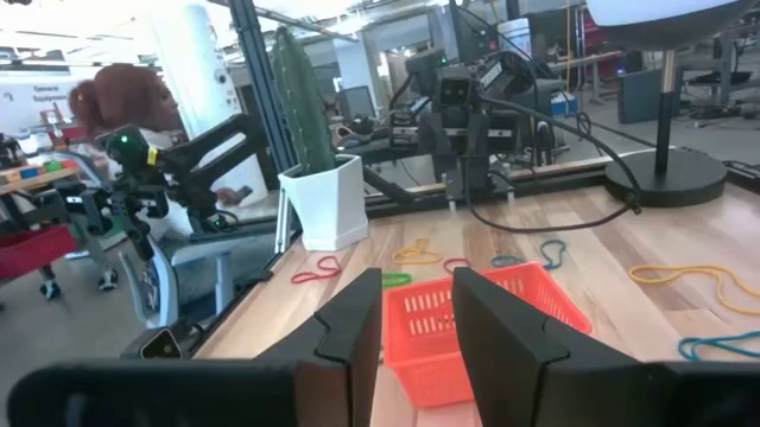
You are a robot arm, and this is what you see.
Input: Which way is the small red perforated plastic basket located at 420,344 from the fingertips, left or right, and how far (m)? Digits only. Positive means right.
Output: 0.027
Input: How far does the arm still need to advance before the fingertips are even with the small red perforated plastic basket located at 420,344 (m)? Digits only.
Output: 0.216
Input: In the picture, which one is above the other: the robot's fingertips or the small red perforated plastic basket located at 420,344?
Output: the robot's fingertips
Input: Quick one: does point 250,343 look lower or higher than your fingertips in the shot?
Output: lower
